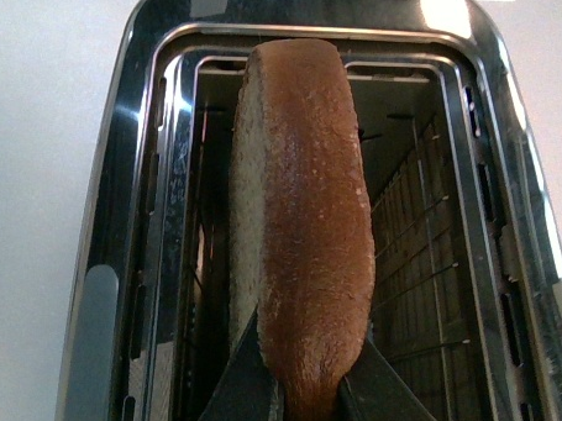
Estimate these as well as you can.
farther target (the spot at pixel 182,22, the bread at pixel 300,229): The spot at pixel 182,22.
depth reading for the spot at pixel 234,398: 6.9 centimeters.
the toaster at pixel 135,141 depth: 16.7 centimeters.
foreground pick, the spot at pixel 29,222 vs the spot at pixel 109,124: The spot at pixel 109,124.
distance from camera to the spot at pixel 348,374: 7.5 centimeters.
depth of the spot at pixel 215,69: 18.4 centimeters.
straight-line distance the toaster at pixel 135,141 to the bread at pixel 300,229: 10.9 centimeters.
